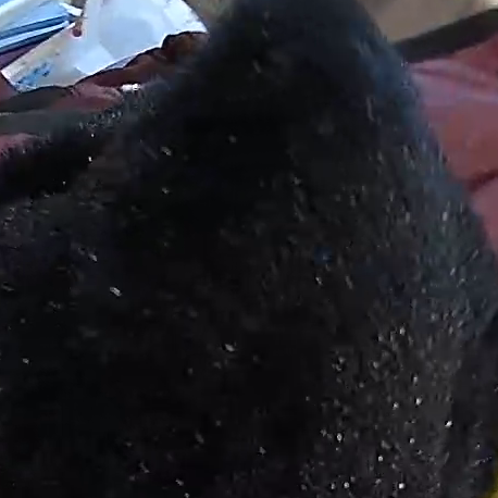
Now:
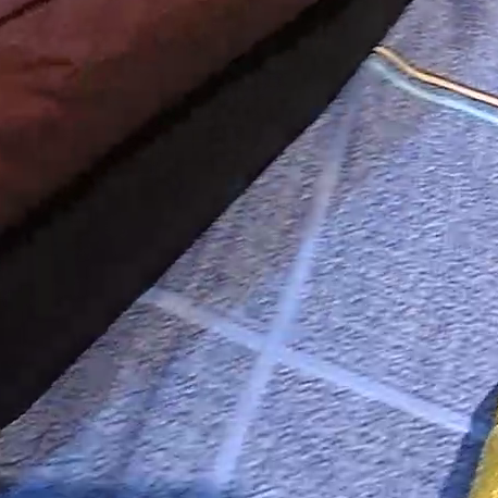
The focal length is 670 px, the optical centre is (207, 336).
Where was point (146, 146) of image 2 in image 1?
out of view
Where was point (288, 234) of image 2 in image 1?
out of view
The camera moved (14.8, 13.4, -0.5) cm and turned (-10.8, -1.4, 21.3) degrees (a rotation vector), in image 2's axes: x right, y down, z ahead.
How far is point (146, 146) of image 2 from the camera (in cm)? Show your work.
In image 1: out of view, so can't triangulate
Estimated depth ≈ 20.2 cm
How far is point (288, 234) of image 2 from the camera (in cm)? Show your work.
In image 1: out of view, so can't triangulate
Estimated depth ≈ 25.5 cm
